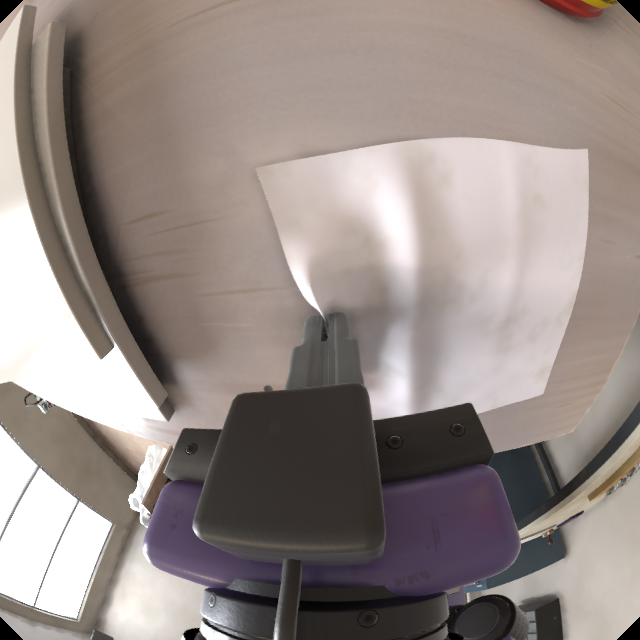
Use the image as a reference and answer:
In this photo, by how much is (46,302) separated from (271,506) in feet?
0.727

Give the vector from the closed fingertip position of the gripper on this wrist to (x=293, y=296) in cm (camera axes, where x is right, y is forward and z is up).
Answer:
(-2.2, 0.4, 2.3)

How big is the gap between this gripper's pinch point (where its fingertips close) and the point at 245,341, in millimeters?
65

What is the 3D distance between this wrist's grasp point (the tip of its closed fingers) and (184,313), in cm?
10.9

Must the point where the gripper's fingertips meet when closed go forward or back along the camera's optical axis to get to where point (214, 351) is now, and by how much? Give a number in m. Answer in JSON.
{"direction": "forward", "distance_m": 0.035}

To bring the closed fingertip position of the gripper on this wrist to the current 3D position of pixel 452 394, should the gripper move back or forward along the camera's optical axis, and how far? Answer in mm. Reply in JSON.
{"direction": "forward", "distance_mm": 35}

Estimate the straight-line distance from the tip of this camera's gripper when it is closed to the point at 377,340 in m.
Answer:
0.035

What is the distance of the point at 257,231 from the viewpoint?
5.61 inches

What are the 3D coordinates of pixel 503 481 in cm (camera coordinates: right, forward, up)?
(95.2, 94.6, -83.8)

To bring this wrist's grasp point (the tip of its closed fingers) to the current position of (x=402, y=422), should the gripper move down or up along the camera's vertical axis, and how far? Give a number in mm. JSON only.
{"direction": "down", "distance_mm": 20}

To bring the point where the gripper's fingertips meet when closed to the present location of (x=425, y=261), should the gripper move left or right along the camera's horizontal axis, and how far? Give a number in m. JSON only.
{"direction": "right", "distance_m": 0.052}

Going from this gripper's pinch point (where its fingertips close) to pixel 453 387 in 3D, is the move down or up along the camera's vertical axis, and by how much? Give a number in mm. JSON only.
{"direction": "down", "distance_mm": 46}

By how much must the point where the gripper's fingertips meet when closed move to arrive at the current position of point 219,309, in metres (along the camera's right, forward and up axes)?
(-0.075, 0.014, 0.016)

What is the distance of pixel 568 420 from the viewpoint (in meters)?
0.210

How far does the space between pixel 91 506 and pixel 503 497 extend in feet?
12.981

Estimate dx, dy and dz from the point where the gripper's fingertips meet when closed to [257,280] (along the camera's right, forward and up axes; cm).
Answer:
(-4.4, 0.1, 3.3)

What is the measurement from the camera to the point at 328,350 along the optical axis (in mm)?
120

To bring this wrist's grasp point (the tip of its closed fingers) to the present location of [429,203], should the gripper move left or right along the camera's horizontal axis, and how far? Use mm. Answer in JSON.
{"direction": "right", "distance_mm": 52}

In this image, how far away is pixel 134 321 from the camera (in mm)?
187

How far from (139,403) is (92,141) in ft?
0.730
